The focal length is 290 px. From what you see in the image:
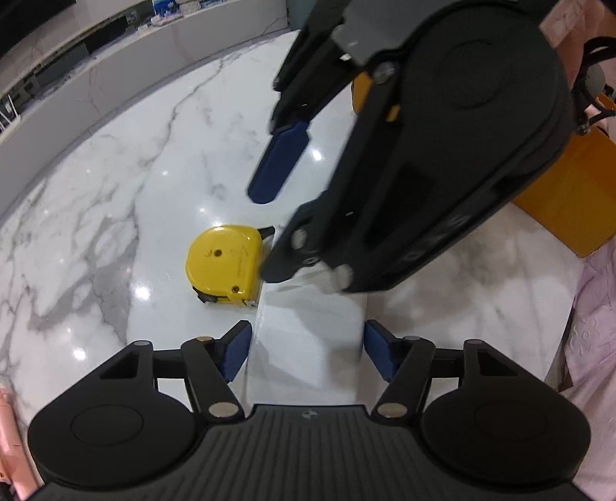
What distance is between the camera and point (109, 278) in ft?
0.744

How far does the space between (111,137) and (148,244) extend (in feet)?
0.815

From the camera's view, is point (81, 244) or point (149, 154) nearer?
point (81, 244)

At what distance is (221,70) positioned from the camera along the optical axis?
16.21 inches

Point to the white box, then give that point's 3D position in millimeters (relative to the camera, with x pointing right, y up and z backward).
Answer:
[308, 332], at (-1, -34, -138)

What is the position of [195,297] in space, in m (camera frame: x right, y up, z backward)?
(-0.093, -0.029, -0.219)

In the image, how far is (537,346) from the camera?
0.191 metres

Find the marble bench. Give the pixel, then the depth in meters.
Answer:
(116, 174), 0.294 meters

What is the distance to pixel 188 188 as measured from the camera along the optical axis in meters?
0.274

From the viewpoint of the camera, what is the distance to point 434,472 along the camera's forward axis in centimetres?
3.9

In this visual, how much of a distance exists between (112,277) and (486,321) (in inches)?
13.19

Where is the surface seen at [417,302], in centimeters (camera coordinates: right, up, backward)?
(8.3, -3.2, -21.5)

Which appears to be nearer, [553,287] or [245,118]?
[553,287]

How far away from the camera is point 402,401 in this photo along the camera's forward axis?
0.213ft

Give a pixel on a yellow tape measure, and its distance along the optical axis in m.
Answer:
[223, 264], 0.205 m

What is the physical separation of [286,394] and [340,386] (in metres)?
0.026

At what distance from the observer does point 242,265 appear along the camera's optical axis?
0.659 ft

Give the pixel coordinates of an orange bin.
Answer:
[558, 193]

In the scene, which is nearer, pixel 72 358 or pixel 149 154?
pixel 72 358

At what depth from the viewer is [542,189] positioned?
7.81 inches

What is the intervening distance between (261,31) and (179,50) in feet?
1.950
